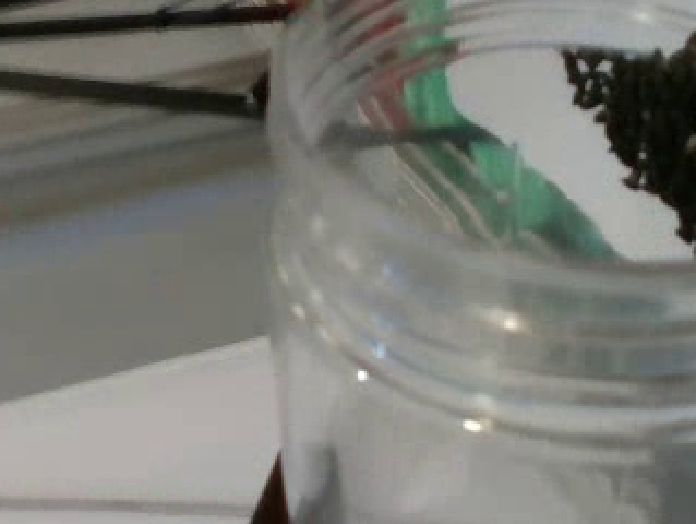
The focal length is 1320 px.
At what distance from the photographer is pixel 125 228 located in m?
1.098

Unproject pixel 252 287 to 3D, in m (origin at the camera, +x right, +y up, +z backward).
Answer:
(-0.075, -0.020, -1.031)

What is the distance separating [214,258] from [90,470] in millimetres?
249

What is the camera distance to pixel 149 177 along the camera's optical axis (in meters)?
1.147

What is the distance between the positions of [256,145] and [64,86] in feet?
1.206

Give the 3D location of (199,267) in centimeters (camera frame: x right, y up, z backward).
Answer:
(-11.9, -0.4, -105.3)

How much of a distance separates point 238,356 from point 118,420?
10.4 cm

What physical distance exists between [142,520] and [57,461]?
8.2 cm

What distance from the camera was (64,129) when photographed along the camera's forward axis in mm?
1116

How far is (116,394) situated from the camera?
0.927m

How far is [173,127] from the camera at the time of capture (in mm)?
1154

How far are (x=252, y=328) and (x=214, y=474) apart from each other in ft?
0.503

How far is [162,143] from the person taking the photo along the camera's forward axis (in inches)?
45.42

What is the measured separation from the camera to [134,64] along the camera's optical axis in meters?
1.250

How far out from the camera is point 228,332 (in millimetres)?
985

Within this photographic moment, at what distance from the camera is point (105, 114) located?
1134 mm

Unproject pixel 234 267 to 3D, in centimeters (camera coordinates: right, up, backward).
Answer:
(-9.1, -0.4, -105.3)
